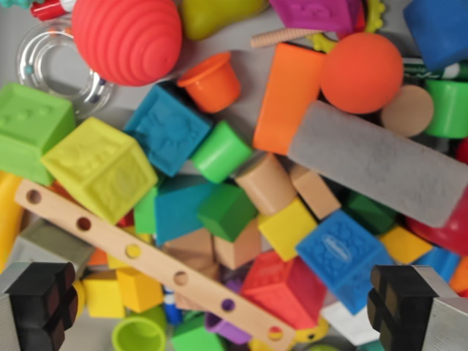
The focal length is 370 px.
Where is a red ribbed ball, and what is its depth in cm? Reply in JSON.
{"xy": [129, 39], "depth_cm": 25.5}
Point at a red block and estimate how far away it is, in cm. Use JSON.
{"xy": [287, 289], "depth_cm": 32.0}
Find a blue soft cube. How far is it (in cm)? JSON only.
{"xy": [340, 250], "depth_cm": 30.2}
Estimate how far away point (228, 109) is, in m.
0.341
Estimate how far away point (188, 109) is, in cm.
29.6
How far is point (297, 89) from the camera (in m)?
0.316
